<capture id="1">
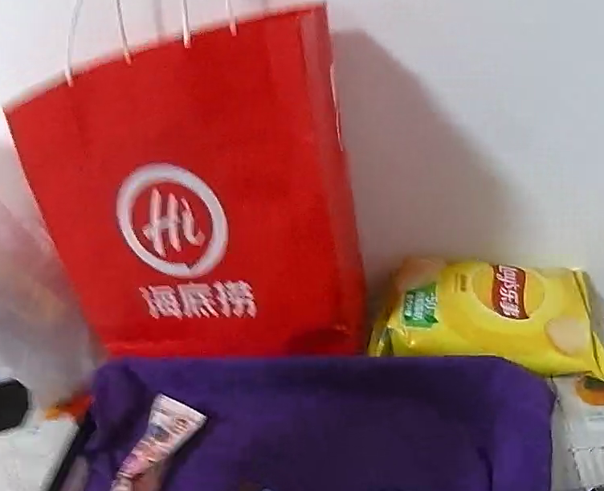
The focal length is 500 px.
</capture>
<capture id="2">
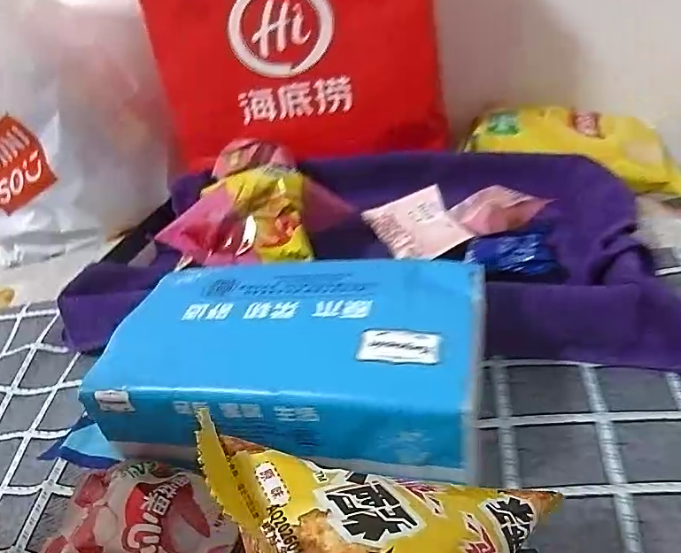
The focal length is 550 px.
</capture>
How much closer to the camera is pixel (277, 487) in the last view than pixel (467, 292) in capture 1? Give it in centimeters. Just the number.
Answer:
27.8
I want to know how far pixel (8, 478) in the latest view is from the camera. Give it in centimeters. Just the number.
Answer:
24.0
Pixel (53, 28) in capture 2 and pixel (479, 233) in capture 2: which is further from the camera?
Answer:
pixel (53, 28) in capture 2
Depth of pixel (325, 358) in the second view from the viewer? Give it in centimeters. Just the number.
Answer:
18.2
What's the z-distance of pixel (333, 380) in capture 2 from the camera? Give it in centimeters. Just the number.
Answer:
17.3
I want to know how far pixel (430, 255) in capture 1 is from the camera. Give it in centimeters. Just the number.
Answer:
43.3
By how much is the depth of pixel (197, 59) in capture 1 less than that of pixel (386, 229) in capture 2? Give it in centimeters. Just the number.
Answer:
9.0
